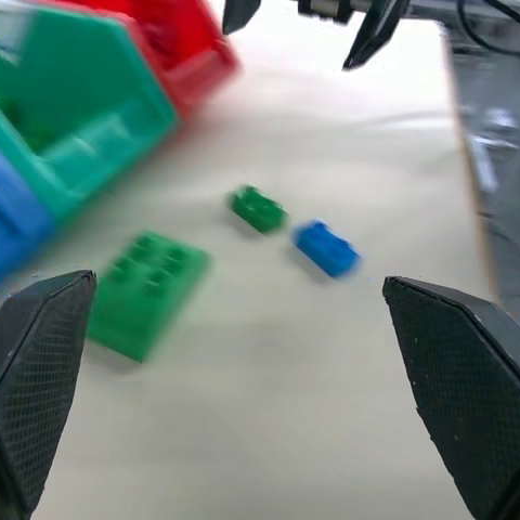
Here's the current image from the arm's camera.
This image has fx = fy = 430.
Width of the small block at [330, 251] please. Roughly 17 mm
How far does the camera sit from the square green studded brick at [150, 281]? Roughly 163 mm
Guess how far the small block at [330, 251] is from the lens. Roughly 207 mm
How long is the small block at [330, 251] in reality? Roughly 33 mm
